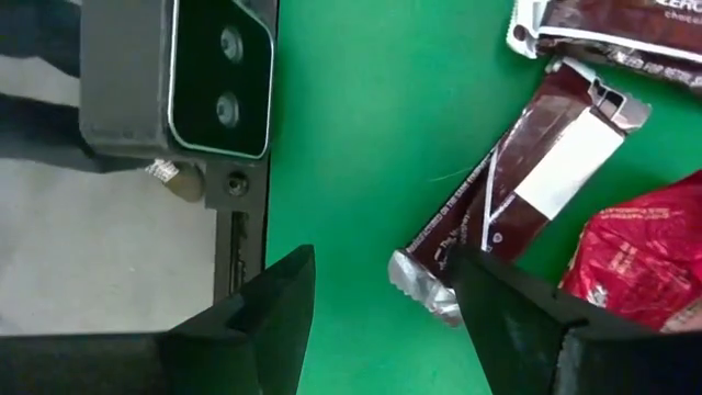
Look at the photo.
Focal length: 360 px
Operator: Suppose a pointer is wrongly resting on the red candy located at column 647, row 258 instead of the dark brown bar located at column 516, row 191. To fix it, should it slide right or left in the picture?
Robot: left
Operator: If you covered the left half of this photo with your hand, would most of the dark brown bar located at column 516, row 191 still be visible?
Robot: yes
Operator: If a scanner read this picture from top to bottom, which of the red candy located at column 647, row 258 or the dark brown bar located at column 516, row 191 would get scanned last?
Robot: the red candy
